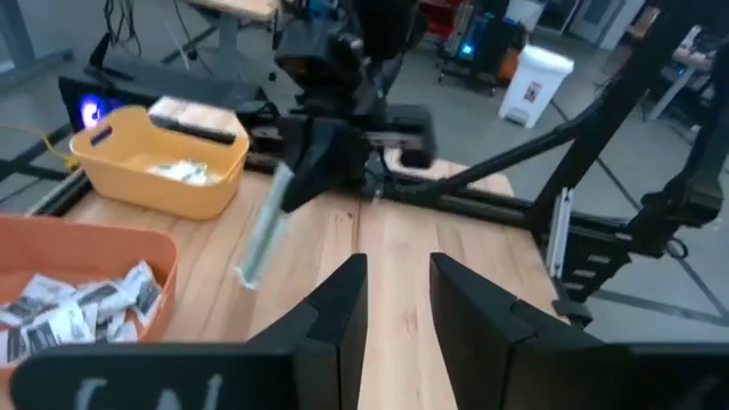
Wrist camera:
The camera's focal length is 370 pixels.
[INFO] point (682, 210) compared to point (132, 339), nearer: point (132, 339)
[INFO] point (47, 21) camera distance: 2614 mm
[INFO] depth of point (18, 203): 1471 mm
[INFO] nearest to cam (point (469, 256)|point (638, 262)): point (469, 256)
